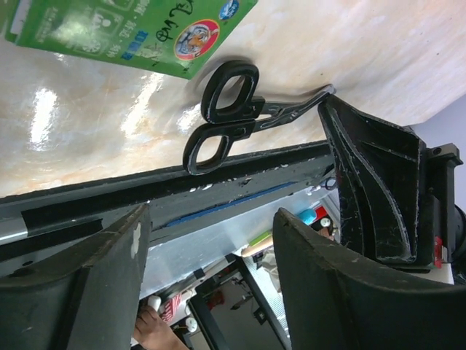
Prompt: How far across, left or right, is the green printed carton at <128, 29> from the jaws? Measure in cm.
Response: 2.0 cm to the left

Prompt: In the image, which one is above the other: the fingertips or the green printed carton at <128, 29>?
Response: the green printed carton at <128, 29>

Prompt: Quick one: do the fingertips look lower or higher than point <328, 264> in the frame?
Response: higher

